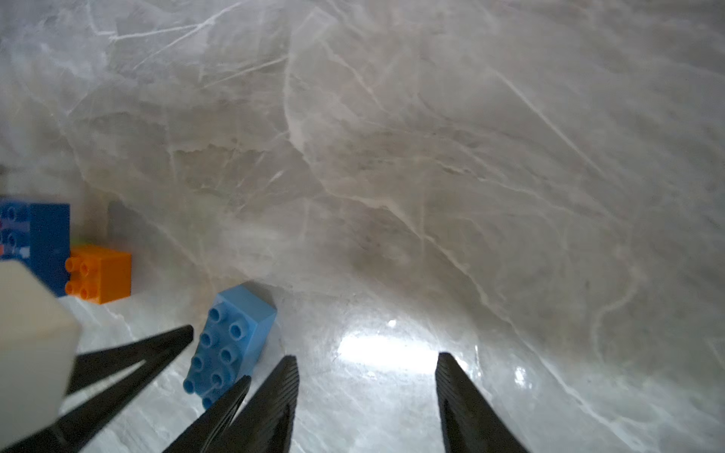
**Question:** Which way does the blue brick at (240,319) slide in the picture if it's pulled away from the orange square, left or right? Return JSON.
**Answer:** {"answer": "right"}

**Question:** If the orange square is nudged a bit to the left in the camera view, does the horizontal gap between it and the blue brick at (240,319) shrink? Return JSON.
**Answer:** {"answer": "no"}

